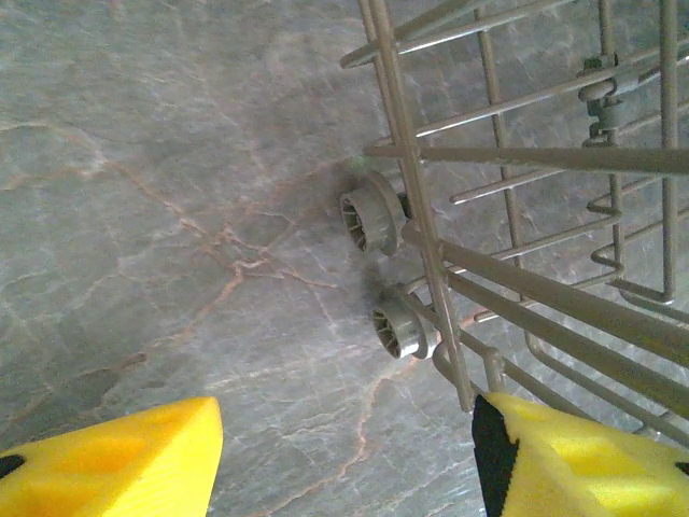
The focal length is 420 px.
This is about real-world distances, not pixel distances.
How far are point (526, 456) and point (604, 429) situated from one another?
0.054 feet

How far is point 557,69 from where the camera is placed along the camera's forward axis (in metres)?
0.21

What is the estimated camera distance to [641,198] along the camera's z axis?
0.25m

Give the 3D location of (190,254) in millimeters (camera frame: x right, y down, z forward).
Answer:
(-62, -2, 175)

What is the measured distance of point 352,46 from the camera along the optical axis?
0.18 meters

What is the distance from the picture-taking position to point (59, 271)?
0.529 ft

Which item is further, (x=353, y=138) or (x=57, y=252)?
(x=353, y=138)

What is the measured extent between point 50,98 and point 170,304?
8.7 centimetres

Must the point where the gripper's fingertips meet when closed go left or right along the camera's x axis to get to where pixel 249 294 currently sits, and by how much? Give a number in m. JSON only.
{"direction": "left", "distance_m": 0.041}

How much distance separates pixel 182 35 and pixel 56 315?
118 mm

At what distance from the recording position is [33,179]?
0.497 feet

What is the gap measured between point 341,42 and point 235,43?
43 millimetres

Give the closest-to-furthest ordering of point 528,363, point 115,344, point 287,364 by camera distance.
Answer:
1. point 115,344
2. point 287,364
3. point 528,363

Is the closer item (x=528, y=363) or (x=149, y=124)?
(x=149, y=124)

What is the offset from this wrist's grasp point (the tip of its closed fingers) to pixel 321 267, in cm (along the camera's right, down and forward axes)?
(-0.9, -3.1, 10.1)

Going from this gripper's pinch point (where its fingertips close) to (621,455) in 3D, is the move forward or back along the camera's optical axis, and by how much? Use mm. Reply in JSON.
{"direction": "back", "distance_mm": 27}

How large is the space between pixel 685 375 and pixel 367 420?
0.790 ft

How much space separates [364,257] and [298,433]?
3.71 inches

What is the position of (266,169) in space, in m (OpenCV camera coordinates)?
(-0.030, -0.037, 0.177)

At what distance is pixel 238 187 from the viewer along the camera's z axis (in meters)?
0.17

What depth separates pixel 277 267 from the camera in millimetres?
188

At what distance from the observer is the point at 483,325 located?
23.3cm

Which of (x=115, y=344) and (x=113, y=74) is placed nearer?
(x=113, y=74)

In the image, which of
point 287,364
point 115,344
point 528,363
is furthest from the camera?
point 528,363

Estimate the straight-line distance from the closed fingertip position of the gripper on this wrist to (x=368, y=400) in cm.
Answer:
13.3

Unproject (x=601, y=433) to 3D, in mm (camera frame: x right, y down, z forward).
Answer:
(44, 29, 71)

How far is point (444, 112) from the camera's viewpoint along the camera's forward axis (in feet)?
0.64
